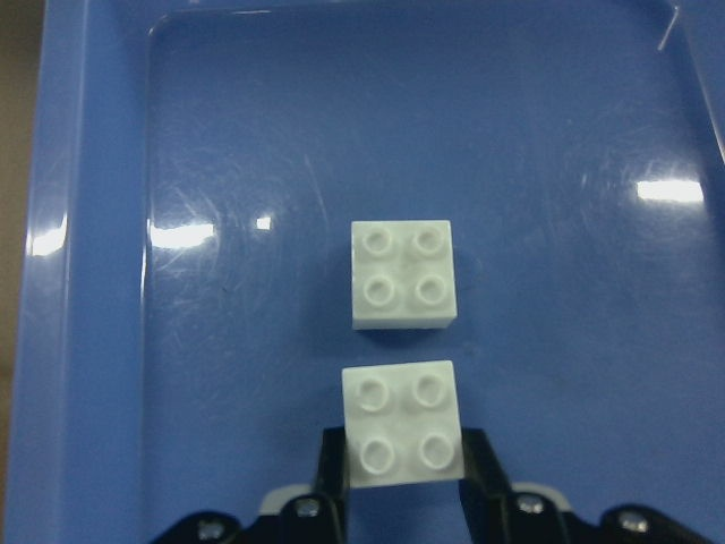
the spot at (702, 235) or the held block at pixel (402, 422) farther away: the spot at (702, 235)
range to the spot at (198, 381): 0.173 metres
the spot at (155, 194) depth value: 0.191 metres
